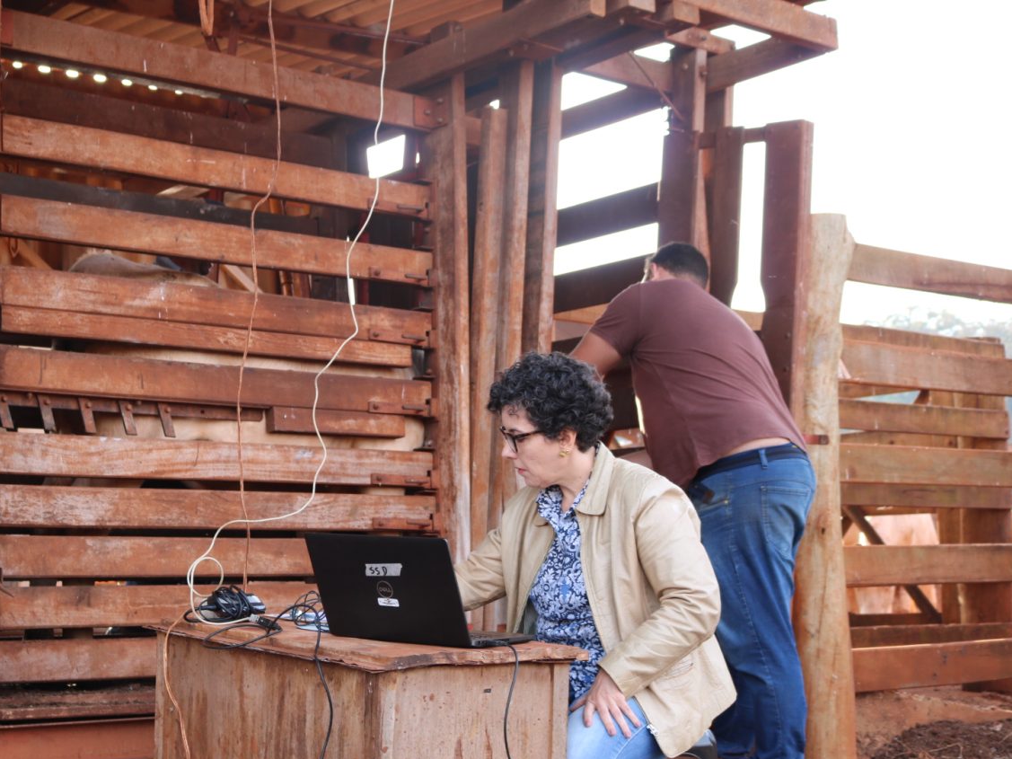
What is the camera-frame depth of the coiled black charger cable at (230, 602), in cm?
401.6
